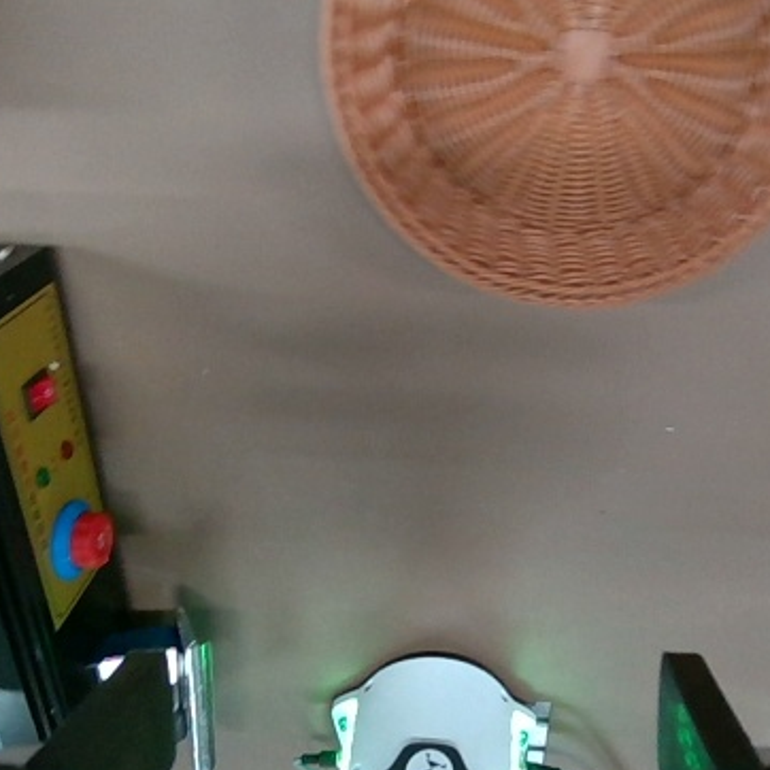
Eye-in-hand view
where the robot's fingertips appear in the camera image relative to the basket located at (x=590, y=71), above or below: below
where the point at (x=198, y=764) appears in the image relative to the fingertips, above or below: below
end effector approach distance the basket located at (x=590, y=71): 15 inches
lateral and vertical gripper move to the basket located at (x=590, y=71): 3 inches right; 8 inches up
